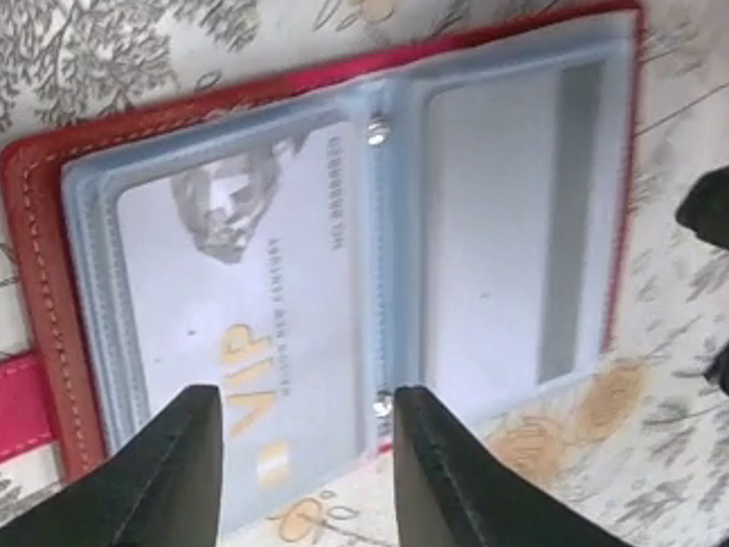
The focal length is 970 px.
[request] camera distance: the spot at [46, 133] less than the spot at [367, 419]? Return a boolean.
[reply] True
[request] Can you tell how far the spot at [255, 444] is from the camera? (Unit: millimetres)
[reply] 212 mm.
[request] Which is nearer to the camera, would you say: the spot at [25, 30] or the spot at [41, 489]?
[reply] The spot at [25, 30].
